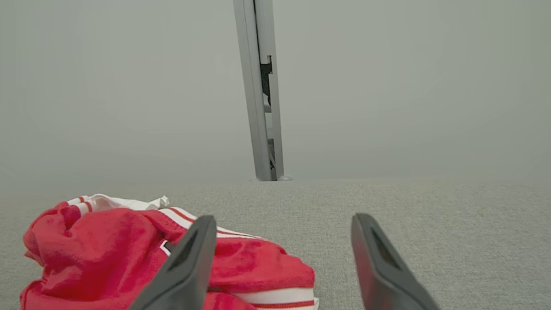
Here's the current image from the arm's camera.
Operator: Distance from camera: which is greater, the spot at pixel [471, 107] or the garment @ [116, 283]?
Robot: the spot at pixel [471, 107]
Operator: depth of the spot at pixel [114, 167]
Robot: 30.8 inches
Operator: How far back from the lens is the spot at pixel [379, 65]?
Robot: 26.5 inches
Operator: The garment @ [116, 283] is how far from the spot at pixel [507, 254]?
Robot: 12.5 inches
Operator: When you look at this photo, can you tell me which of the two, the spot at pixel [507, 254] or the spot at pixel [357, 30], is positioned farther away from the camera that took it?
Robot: the spot at pixel [357, 30]
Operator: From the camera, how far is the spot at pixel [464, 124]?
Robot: 27.5 inches
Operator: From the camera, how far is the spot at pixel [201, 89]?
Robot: 28.0 inches
